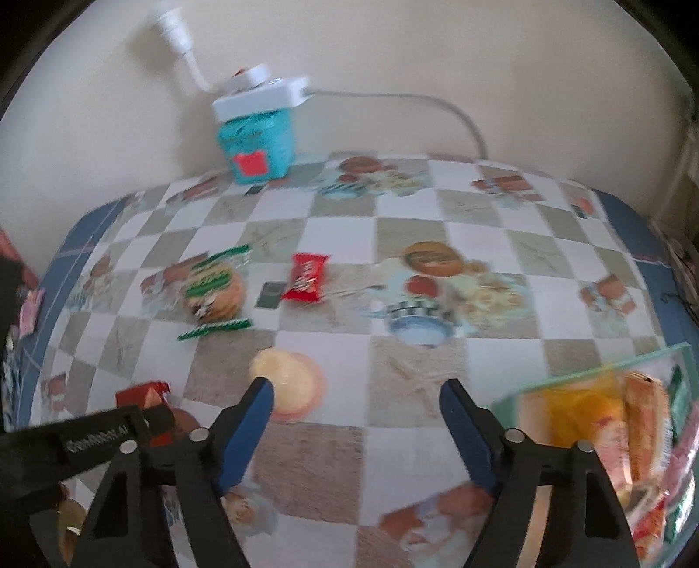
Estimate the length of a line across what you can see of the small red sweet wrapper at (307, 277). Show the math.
Actual span ~ 2.5 cm
Edges: (290, 274), (323, 280)
Apparent span = sqrt((323 - 290)**2 + (280 - 274)**2) = 34 px
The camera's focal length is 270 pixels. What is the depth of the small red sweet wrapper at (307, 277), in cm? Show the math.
Distance = focal length * actual span / apparent span = 270 * 2.5 / 34 = 19.9 cm
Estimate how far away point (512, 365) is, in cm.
16.1
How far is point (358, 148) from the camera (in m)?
0.328
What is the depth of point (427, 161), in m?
0.304
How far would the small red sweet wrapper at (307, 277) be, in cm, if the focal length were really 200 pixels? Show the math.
Distance = focal length * actual span / apparent span = 200 * 2.5 / 34 = 14.7 cm
